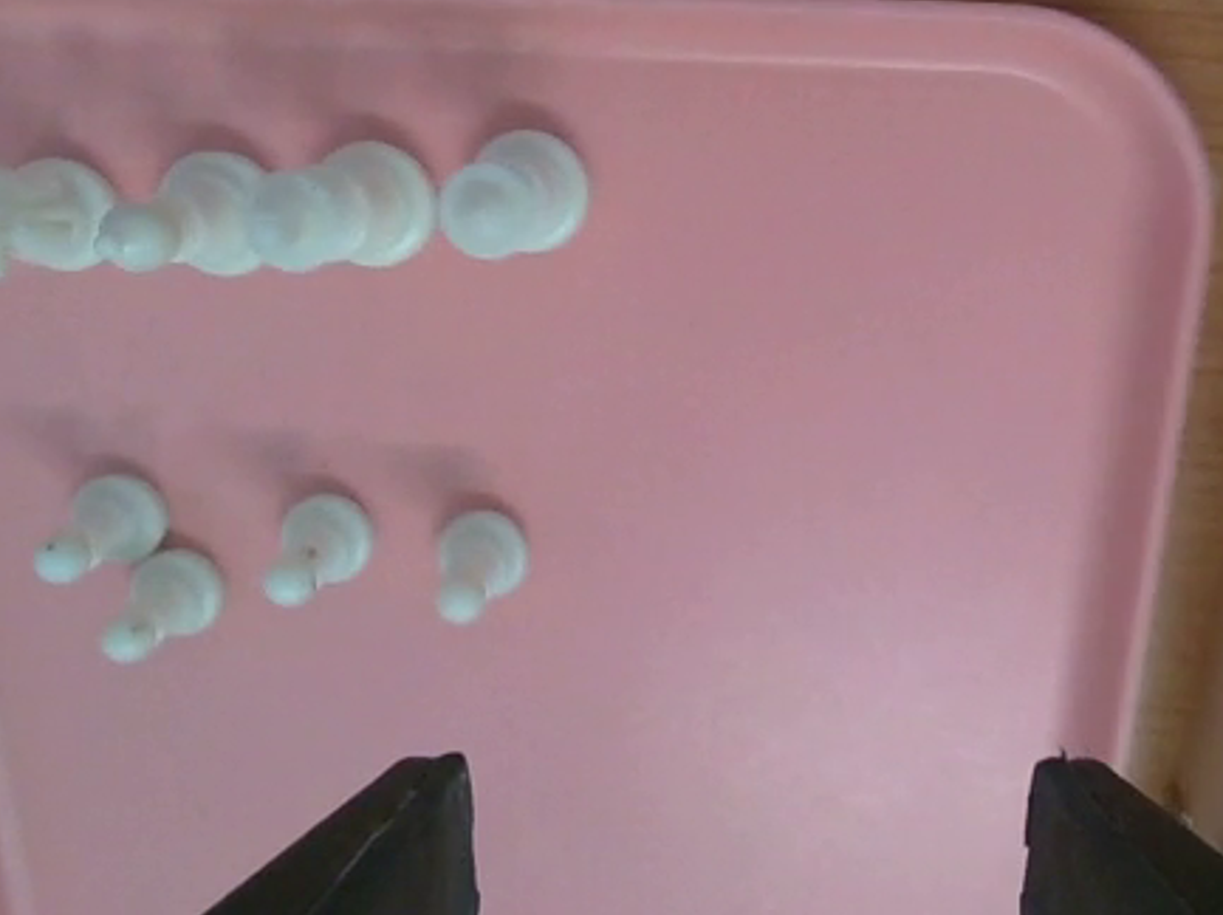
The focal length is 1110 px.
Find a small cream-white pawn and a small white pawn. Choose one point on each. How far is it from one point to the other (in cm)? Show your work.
Small cream-white pawn: at (326, 529), depth ≈ 18.9 cm
Small white pawn: at (484, 549), depth ≈ 18.9 cm
Offset in the image plane ≈ 2.7 cm
Depth offset = 18.9 - 18.9 = 0.0 cm
Total distance = √(offset in the image plane² + depth offset²) = √(2.7² + 0.0²) = 2.7 cm
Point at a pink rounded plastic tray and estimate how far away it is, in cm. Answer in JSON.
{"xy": [823, 425], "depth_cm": 18.8}
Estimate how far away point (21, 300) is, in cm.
17.9
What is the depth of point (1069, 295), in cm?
18.2
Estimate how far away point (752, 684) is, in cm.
20.3
